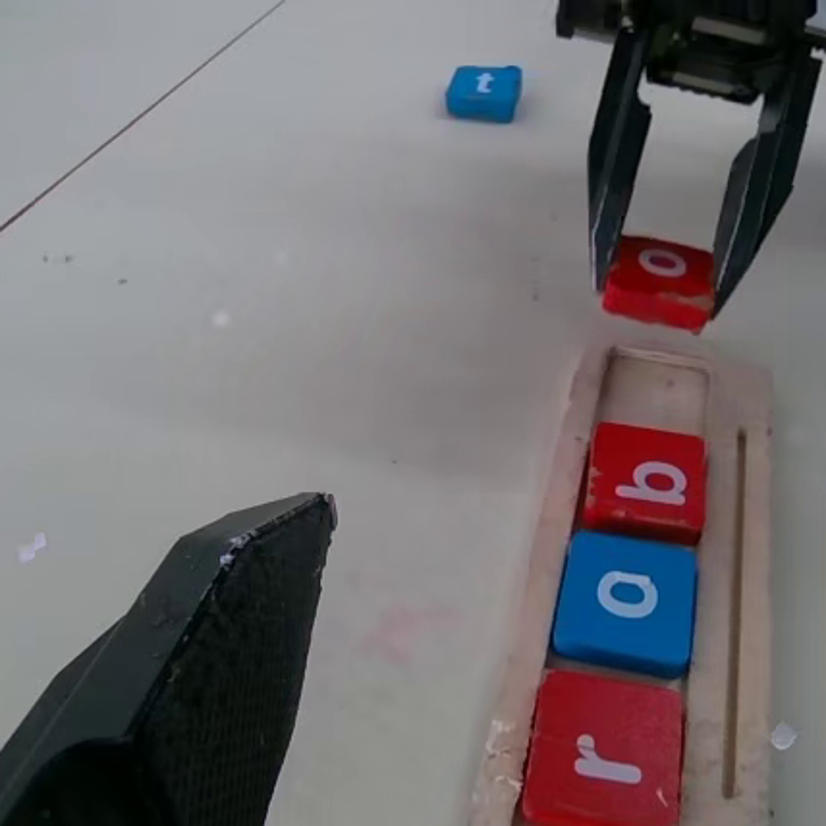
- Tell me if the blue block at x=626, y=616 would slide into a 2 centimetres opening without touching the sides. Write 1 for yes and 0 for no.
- 0
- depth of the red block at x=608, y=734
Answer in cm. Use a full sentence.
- The red block at x=608, y=734 has a depth from the camera of 16.0 centimetres.
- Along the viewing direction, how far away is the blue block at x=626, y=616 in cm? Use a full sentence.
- Looking through the camera, the blue block at x=626, y=616 is about 17.7 centimetres away.
